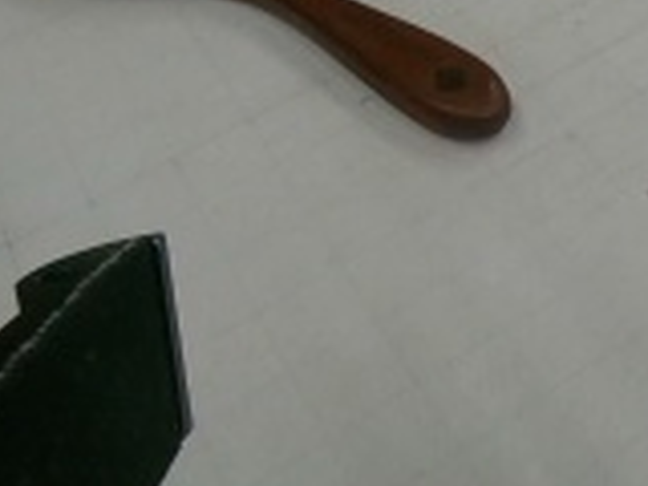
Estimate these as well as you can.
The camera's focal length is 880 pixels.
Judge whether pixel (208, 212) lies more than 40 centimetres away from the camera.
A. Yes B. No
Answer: B
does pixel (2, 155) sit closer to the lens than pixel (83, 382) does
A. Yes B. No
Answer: B
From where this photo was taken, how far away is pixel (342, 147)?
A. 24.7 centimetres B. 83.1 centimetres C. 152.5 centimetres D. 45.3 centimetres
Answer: A
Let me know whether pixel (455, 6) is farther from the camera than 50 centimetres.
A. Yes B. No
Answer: B
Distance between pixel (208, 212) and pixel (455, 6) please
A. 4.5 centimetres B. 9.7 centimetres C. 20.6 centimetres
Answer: B
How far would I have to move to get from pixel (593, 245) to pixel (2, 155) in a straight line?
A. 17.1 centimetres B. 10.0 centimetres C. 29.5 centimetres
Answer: A
